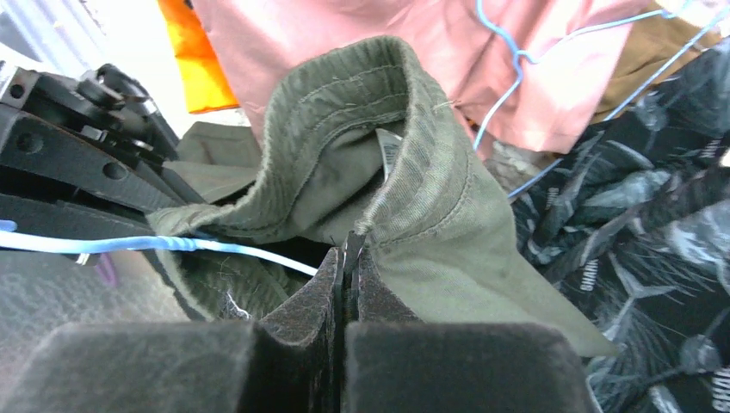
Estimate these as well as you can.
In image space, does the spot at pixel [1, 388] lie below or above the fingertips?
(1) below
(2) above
1

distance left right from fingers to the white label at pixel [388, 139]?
Right: 1.7 centimetres.

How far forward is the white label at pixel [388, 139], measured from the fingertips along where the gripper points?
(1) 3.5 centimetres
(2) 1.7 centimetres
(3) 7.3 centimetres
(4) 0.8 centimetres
3

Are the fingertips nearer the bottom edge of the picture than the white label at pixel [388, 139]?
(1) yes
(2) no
1

